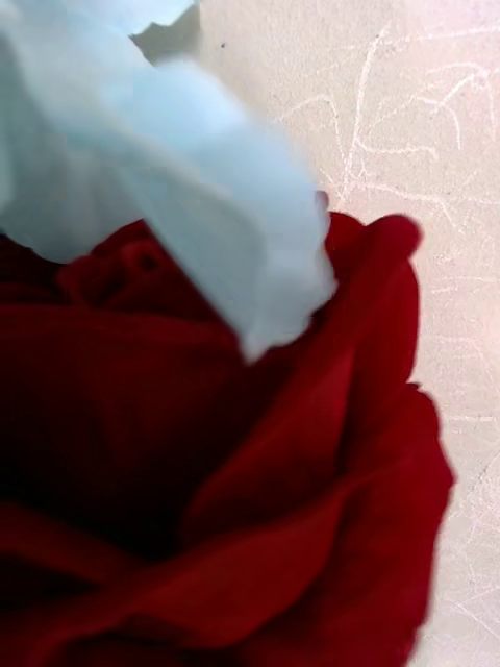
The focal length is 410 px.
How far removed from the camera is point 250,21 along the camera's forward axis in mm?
77

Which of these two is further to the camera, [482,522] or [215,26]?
[482,522]

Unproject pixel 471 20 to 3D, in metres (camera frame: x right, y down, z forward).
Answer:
(0.041, -0.057, 0.073)

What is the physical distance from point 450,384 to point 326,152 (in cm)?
5.6

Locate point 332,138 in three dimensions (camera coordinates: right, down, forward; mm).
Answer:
(17, -39, 80)

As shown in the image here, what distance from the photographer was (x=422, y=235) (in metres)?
0.08

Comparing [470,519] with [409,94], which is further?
[470,519]

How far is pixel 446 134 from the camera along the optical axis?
0.256 feet

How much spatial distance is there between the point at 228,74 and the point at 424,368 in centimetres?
7.3

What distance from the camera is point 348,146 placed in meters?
0.08

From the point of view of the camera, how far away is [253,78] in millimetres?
79

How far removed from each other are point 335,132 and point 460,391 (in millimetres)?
61

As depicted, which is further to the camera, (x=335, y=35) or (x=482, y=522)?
(x=482, y=522)

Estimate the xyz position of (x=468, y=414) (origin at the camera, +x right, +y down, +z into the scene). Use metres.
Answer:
(0.051, 0.018, 0.092)

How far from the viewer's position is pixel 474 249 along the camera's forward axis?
0.272 feet

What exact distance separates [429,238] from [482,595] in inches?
3.64

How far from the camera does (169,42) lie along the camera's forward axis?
79 millimetres

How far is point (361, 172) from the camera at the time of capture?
81 millimetres

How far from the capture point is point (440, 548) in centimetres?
10.2

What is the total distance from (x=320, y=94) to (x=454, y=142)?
0.03 metres
